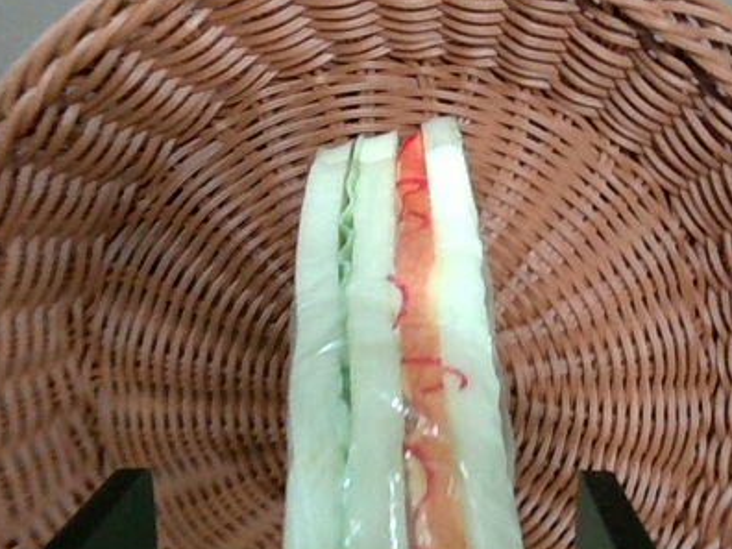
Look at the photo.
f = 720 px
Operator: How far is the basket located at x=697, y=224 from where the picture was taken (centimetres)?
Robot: ~22.9 cm
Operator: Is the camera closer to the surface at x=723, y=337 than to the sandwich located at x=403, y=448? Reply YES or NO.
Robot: NO
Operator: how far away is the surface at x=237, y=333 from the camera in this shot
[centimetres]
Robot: ~25.2 cm
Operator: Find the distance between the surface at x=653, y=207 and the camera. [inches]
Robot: ~9.2 in
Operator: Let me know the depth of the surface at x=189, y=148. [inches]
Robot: ~9.5 in
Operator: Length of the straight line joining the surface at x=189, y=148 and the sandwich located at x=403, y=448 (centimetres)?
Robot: ~13.5 cm
